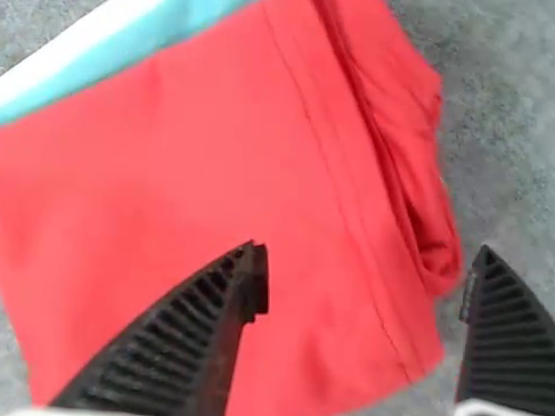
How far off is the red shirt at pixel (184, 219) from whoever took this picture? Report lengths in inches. Somewhere near 8.1 inches.
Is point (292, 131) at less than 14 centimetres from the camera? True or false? False
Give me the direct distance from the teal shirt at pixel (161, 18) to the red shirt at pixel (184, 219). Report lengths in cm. My estimate is 8.3 centimetres.
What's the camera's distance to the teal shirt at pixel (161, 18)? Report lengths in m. That's 0.213 metres.
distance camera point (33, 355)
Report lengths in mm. Estimated at 212 millimetres.
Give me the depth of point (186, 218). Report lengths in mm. Estimated at 205 millimetres.
